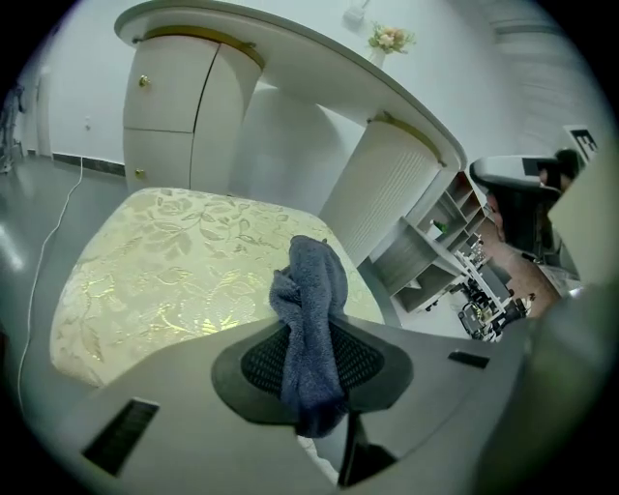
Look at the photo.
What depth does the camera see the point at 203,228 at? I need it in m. Roughly 0.135 metres from the viewpoint.
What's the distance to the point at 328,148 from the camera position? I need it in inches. I'd estimate 27.9 inches.
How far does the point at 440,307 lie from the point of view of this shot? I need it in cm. Roughly 176.3 centimetres.
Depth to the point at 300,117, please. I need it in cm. Depth: 59.1 centimetres.
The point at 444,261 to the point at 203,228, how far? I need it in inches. About 48.3 inches apart.
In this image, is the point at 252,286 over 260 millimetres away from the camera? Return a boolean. False
